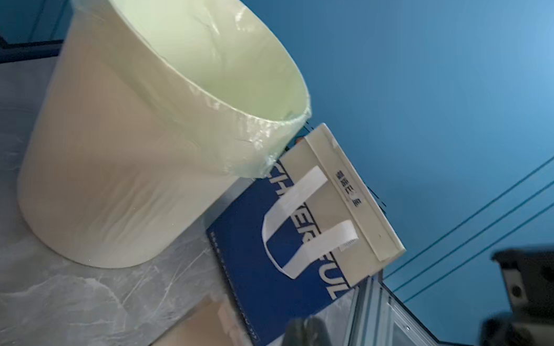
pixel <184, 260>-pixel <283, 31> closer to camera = Pixel <184, 260>.
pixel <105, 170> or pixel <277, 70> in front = Pixel <105, 170>.
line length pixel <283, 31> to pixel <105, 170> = 0.490 m.
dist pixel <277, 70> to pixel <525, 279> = 0.396 m.
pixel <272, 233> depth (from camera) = 0.516 m.
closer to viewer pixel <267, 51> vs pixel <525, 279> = Pixel <525, 279>.
